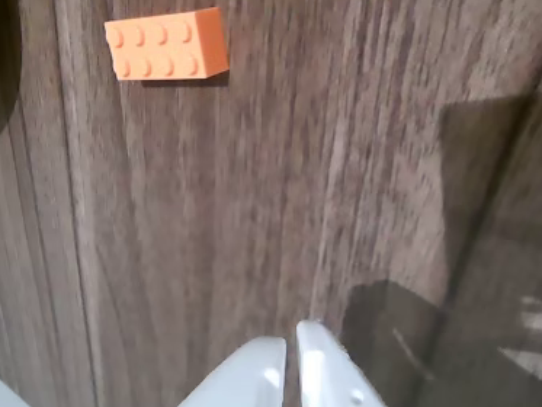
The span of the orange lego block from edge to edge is 1.7 cm.
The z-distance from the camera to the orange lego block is 13.8 cm.
